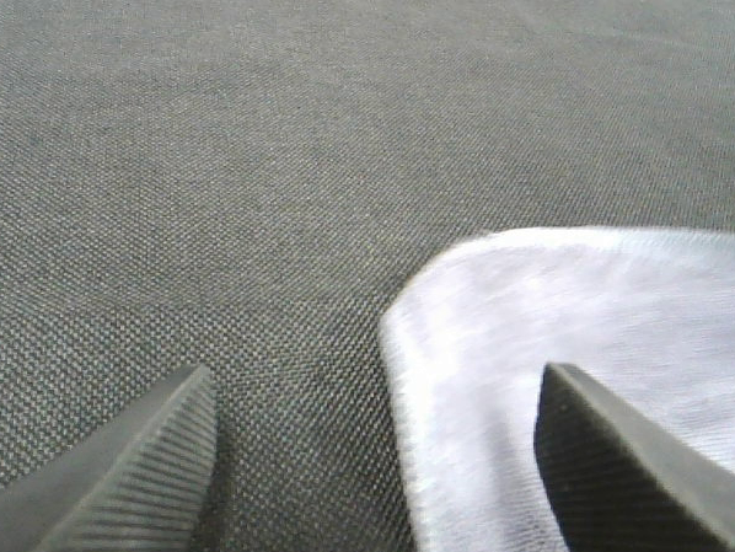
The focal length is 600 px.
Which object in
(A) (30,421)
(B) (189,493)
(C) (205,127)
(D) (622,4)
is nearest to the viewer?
(B) (189,493)

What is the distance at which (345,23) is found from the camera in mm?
317

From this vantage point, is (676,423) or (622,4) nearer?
(676,423)

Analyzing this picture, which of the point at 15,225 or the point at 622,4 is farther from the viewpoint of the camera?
the point at 622,4

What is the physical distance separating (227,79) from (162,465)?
0.204 meters

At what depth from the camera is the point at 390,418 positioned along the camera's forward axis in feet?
0.533

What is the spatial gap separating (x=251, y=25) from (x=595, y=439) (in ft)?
0.883

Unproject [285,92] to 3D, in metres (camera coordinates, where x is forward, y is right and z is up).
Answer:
(0.262, -0.036, 0.080)

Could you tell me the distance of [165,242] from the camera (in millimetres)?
190

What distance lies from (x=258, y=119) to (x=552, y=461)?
18.1cm

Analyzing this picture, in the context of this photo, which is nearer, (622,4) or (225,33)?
(225,33)

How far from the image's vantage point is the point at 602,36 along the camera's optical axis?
1.190 ft

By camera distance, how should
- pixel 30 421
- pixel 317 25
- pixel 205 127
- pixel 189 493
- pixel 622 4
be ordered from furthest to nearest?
pixel 622 4 → pixel 317 25 → pixel 205 127 → pixel 30 421 → pixel 189 493

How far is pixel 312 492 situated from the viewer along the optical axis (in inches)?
5.80

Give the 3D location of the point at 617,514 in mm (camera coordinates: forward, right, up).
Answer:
(90, 36, -34)

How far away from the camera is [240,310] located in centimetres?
17.7

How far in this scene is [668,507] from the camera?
0.075m

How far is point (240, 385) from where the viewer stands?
16.1cm

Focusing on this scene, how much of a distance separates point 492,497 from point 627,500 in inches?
2.74

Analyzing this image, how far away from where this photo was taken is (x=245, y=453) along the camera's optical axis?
150mm

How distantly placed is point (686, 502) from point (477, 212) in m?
0.161

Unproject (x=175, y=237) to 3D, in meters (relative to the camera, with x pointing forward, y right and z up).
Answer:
(0.192, -0.060, 0.012)

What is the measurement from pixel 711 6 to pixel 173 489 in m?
0.497
